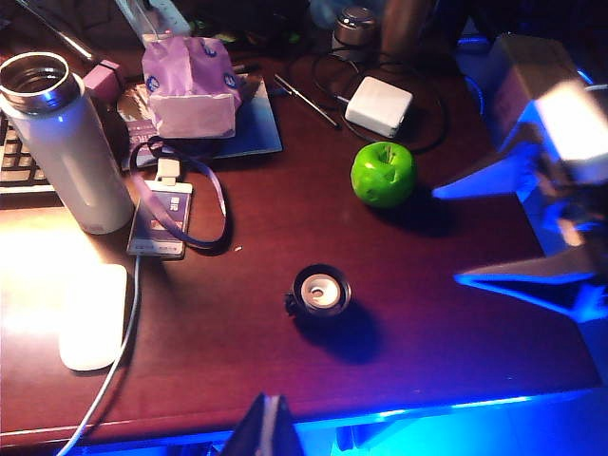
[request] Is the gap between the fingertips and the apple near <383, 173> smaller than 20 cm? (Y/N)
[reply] N
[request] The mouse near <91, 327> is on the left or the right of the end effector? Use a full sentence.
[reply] The side of the gripper that the mouse near <91, 327> is on is the left.
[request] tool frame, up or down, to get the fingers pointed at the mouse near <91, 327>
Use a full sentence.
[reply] In the gripper frame, pointing straight at the mouse near <91, 327> requires the gripper to move down.
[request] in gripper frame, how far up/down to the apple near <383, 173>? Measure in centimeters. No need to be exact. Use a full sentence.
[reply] The up/down offset of the apple near <383, 173> from the tool axis, in the gripper's own frame, is 11 cm down.
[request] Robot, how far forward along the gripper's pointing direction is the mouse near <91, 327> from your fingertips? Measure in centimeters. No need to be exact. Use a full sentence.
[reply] Projected onto the approach axis, the distance from the fingertips to the mouse near <91, 327> comes to 26 cm.
